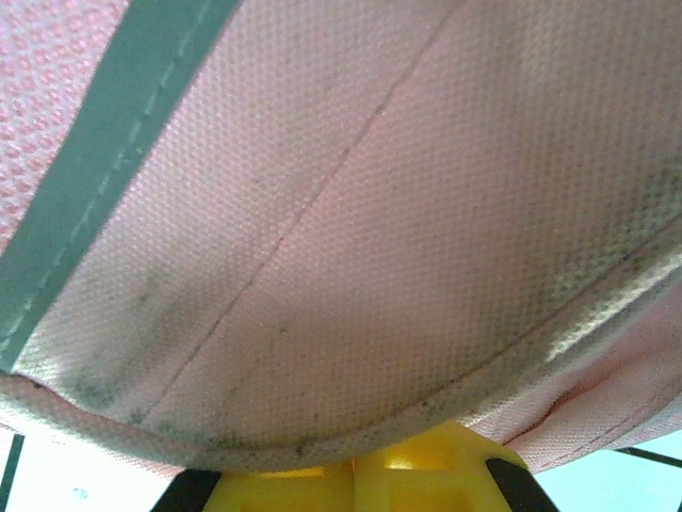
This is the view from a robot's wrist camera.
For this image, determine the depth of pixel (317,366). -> about 6.6 centimetres
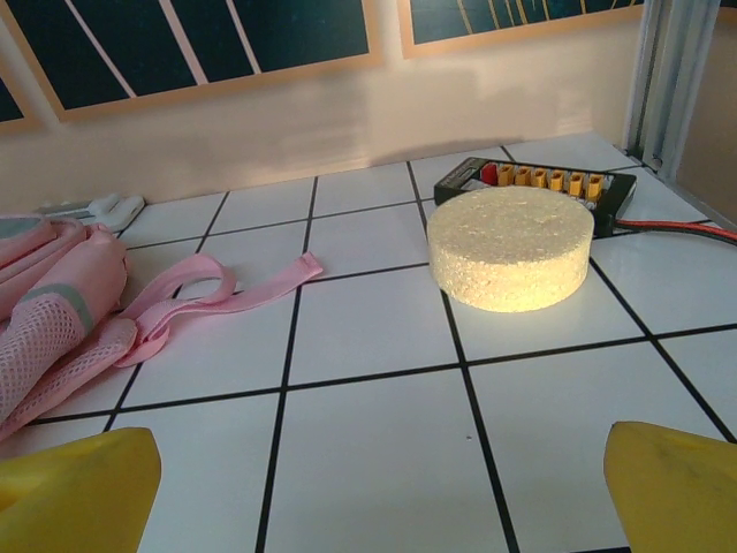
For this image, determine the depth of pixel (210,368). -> about 27.7 centimetres
